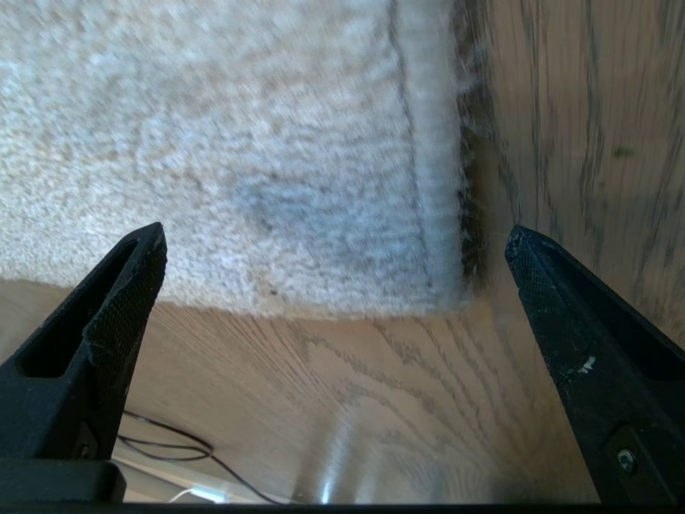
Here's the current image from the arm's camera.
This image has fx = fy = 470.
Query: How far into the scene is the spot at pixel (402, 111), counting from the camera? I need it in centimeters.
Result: 12.1 centimeters.
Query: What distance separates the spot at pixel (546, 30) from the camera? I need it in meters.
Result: 0.102 meters.
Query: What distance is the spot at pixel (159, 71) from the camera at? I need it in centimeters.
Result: 12.4 centimeters.
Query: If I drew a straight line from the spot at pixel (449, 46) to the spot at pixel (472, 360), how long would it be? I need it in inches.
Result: 7.1 inches.
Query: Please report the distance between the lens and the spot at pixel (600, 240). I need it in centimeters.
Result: 15.2 centimeters.
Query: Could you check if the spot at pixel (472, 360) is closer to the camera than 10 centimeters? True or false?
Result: False.
